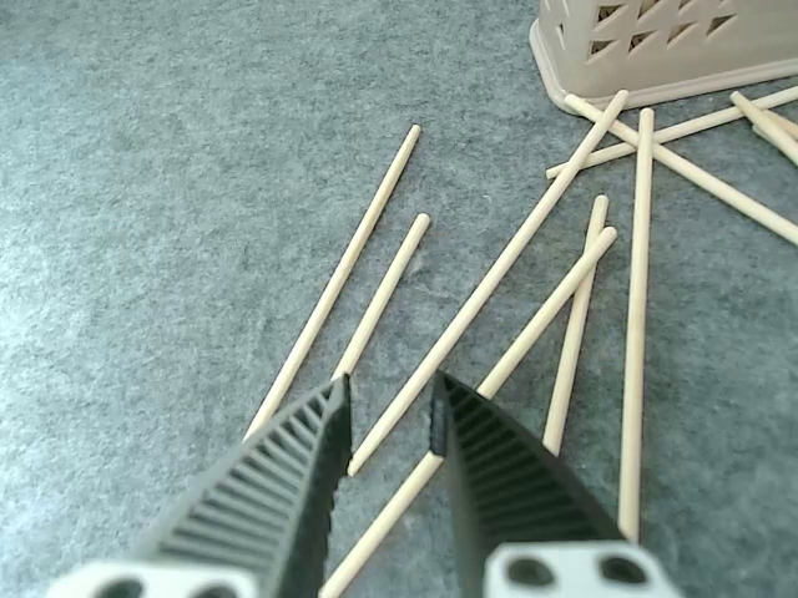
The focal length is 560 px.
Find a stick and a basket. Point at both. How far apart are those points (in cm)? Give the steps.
Stick: at (521, 237), depth ≈ 22.6 cm
Basket: at (663, 50), depth ≈ 22.9 cm
Gap across the image ≈ 9.6 cm
Depth gap = 22.9 - 22.6 = 0.3 cm
Distance = √(gap across the image² + depth gap²) = √(9.6² + 0.3²) = 9.6 cm
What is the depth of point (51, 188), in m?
0.286
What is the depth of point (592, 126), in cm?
25.3
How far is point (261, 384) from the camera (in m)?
0.219
